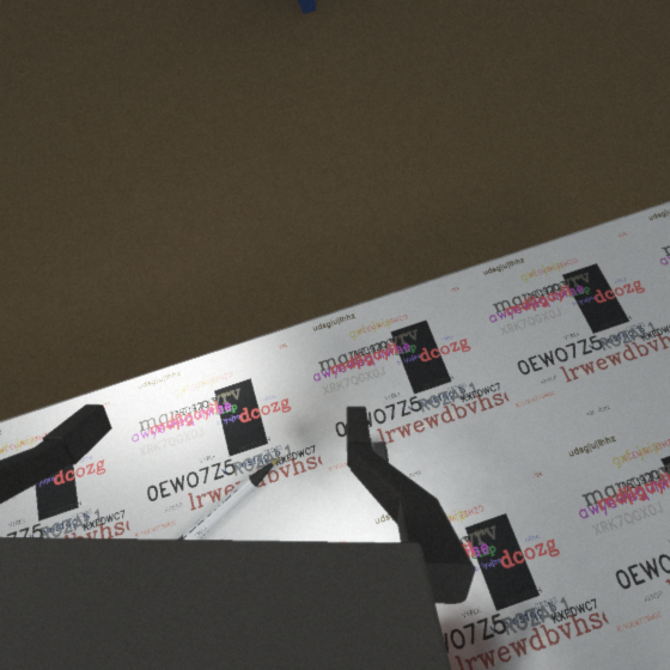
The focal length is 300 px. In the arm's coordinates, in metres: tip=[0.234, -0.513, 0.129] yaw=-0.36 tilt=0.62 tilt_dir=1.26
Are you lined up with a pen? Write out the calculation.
Pen: at (227, 504)
Where the gripper would land if lowered straight down: (278, 409)
Gap right in the picture ≈ -0.031 m
Gap up in the picture ≈ -0.066 m
Picture right, in the arm's axes = (cos(yaw), sin(yaw)) = (cos(-0.36), sin(-0.36)) = (0.936, -0.352)
Picture up, in the arm's axes = (-sin(yaw), cos(yaw)) = (0.352, 0.936)
Move = gap right × picture right + gap up × picture up = -0.031 × (0.936, -0.352) + (-0.066) × (0.352, 0.936) = (-0.052, -0.051) m
New position = tip + move = (0.234, -0.513) + (-0.052, -0.051) = (0.182, -0.564) m
Distance to move = √((-0.052)² + (-0.051)²) = 0.073 m
Lined up (within 0.02 m)? 0.073 ≥ 0.02, so no
